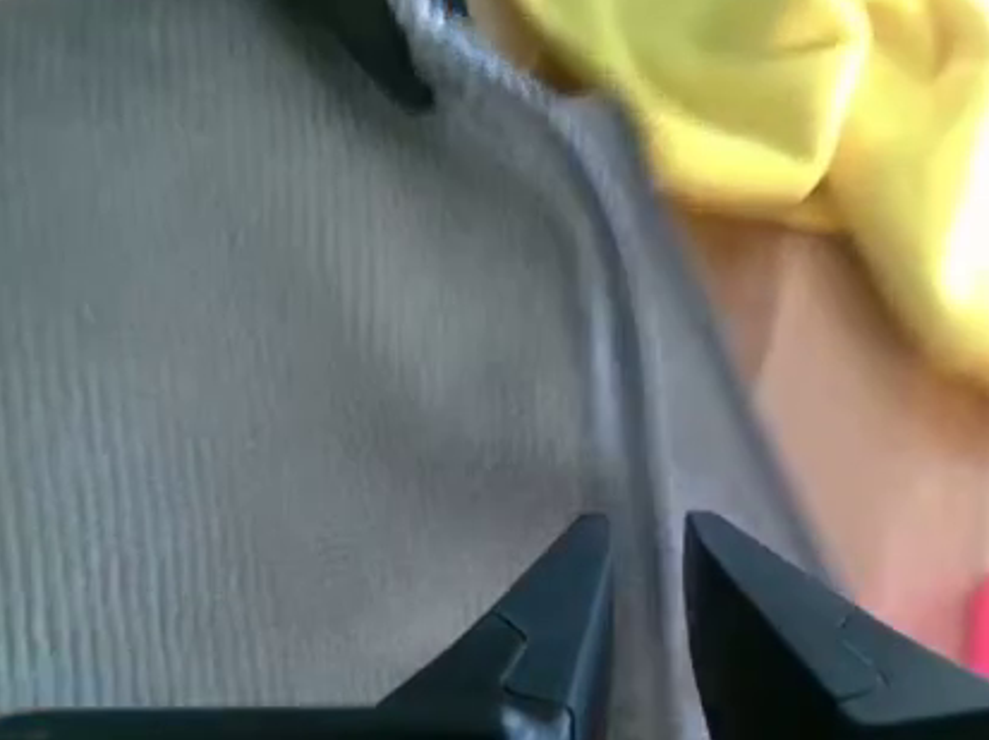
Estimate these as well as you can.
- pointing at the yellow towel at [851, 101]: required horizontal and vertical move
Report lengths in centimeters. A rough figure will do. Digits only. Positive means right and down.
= [6, -6]
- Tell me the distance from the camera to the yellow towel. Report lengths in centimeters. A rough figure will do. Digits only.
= 21
